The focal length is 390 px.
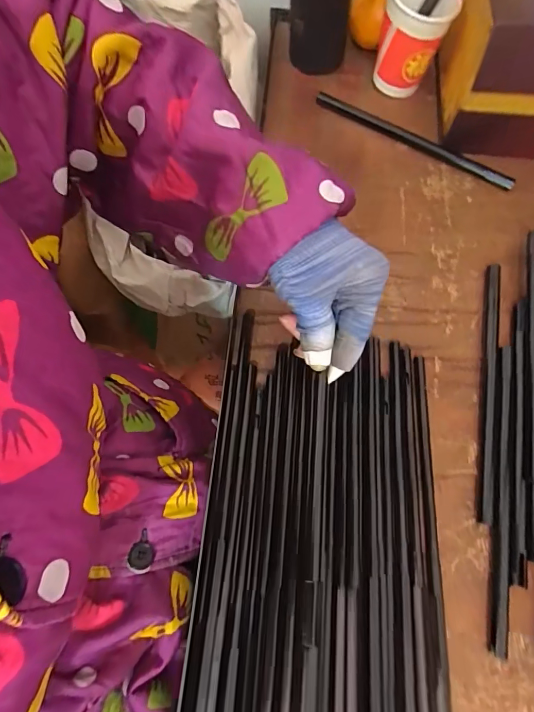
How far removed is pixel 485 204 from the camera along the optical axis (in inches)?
15.34

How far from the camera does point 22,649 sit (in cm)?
16.5

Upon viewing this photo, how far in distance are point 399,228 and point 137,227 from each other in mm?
242

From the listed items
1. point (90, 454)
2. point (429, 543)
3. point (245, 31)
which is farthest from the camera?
point (245, 31)

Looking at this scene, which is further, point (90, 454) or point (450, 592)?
point (450, 592)

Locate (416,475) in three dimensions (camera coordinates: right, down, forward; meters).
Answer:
(0.123, 0.097, 0.306)

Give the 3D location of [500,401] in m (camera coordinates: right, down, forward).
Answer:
(0.199, 0.038, 0.315)

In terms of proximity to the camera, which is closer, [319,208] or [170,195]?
[319,208]

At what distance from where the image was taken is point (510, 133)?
0.393m

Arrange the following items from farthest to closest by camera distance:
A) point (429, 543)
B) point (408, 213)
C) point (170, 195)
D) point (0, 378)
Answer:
point (408, 213) → point (429, 543) → point (170, 195) → point (0, 378)

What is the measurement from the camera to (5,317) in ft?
0.579

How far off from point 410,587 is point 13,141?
39.2cm

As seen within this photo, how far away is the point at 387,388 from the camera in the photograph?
32.0cm

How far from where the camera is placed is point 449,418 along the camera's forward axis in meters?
0.315

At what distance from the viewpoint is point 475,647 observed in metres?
0.260

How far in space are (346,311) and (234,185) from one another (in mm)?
101

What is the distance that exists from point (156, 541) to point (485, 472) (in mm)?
267

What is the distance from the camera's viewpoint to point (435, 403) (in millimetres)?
320

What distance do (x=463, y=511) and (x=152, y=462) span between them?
0.255 metres

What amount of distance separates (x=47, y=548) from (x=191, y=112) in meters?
0.241

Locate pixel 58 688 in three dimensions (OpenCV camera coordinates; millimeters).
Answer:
(-129, 210, 254)

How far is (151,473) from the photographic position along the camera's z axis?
33.2 cm

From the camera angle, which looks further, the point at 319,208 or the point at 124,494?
the point at 124,494
